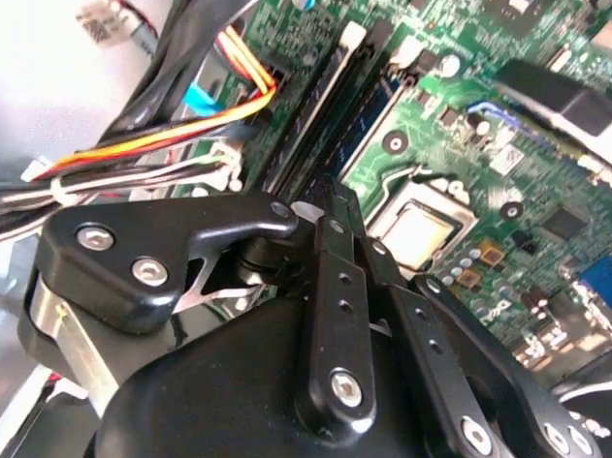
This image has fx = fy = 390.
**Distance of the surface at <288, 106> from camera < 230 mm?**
Yes

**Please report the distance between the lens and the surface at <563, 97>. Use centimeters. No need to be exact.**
~10 cm

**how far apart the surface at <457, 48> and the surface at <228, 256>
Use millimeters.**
~126 mm

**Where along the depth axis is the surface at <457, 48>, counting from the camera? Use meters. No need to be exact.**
~0.16 m

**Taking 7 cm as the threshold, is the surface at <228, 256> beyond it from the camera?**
Yes

